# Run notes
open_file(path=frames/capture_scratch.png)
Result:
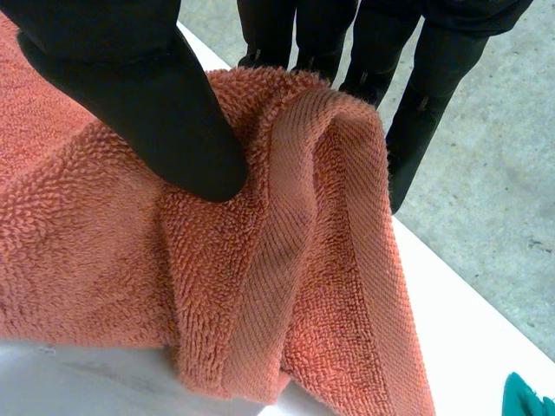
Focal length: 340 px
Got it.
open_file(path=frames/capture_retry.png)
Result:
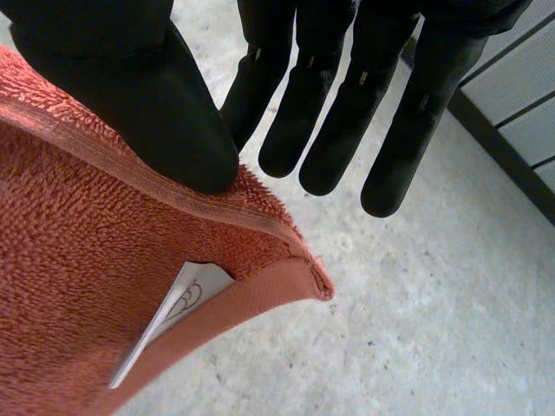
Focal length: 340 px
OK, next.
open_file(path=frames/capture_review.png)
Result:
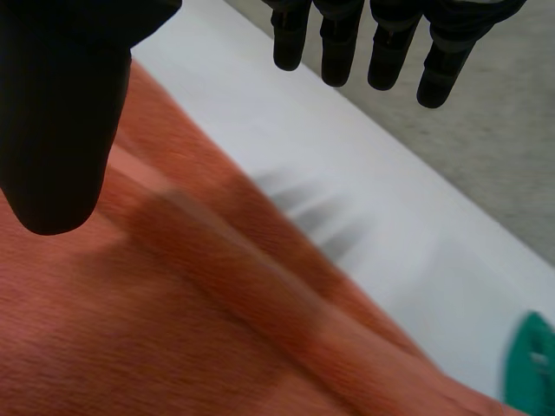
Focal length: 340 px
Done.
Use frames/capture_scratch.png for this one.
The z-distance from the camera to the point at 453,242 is 0.523 m.
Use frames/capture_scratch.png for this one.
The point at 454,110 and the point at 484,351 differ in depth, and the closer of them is the point at 484,351.
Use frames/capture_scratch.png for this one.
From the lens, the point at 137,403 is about 0.119 m away.
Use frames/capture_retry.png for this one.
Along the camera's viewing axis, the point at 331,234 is 0.712 m out.
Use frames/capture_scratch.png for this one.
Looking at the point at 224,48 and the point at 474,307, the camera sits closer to the point at 474,307.
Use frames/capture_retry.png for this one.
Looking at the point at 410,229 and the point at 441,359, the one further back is the point at 410,229.
